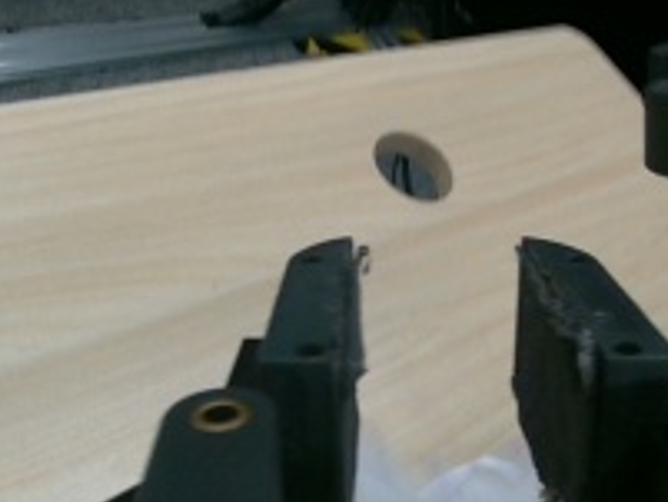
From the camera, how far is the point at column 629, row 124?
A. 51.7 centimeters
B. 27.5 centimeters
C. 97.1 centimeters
A
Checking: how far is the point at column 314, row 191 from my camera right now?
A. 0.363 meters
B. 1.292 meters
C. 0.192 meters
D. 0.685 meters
A
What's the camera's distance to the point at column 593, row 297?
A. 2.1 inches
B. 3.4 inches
B
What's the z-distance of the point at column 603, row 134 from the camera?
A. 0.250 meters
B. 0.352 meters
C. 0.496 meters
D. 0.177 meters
C
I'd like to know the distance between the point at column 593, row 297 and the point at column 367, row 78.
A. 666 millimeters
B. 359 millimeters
B
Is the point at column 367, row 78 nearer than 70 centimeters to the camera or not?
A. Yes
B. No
A
